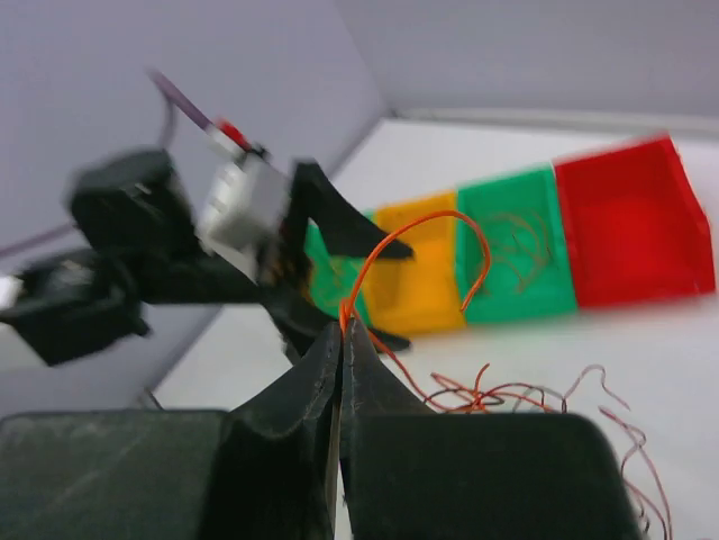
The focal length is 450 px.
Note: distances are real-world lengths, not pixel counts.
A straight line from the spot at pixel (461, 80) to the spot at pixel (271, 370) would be 596 mm long.
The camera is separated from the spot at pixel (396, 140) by 865 mm.
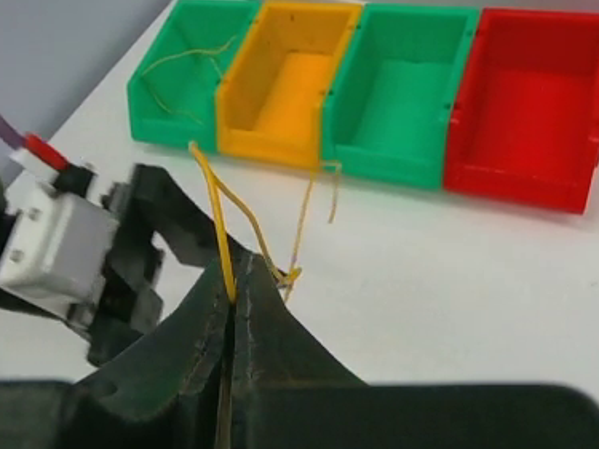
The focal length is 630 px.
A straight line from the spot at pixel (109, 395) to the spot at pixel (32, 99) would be 804 mm long.
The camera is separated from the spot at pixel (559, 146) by 599 mm.
